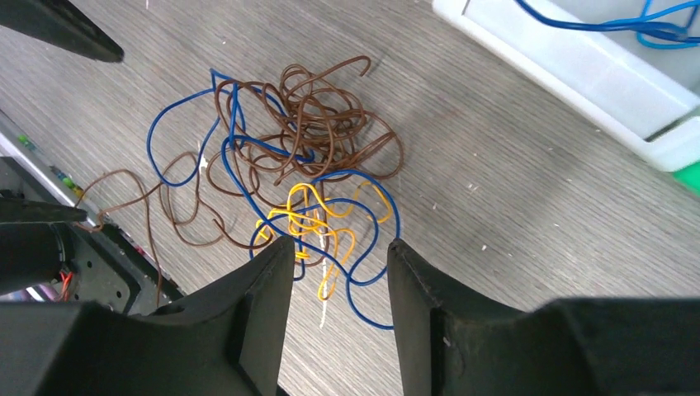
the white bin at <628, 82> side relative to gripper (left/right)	Right
